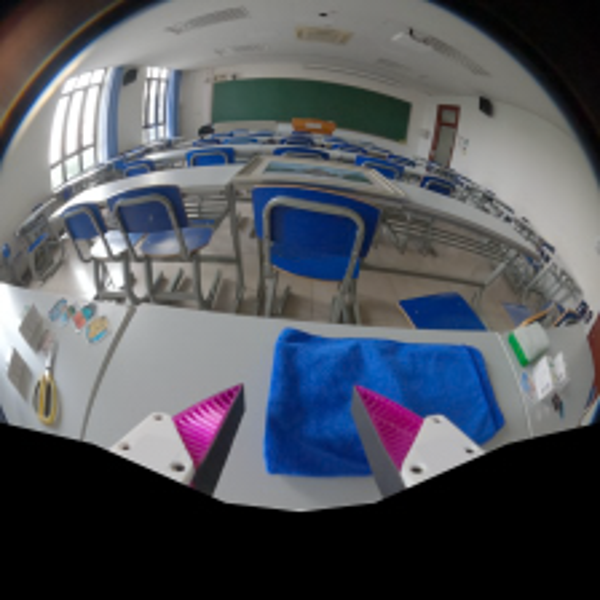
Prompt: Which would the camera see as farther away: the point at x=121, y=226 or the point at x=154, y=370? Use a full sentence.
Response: From the camera's viewpoint, the farther of the point at x=121, y=226 and the point at x=154, y=370 is the point at x=121, y=226.

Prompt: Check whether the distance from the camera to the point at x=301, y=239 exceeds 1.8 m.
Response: no

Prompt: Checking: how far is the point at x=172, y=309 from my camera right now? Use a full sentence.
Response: The range from the camera to the point at x=172, y=309 is 0.289 m.

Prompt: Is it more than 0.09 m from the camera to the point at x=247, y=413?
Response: yes

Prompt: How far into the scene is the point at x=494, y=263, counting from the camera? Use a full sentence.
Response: From the viewpoint of this photo, the point at x=494, y=263 is 2.418 m away.

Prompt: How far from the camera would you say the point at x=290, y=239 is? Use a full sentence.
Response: Seen from the camera, the point at x=290, y=239 lies at a depth of 0.741 m.

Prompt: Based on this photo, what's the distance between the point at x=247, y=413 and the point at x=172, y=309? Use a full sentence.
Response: The distance from the point at x=247, y=413 to the point at x=172, y=309 is 0.179 m.

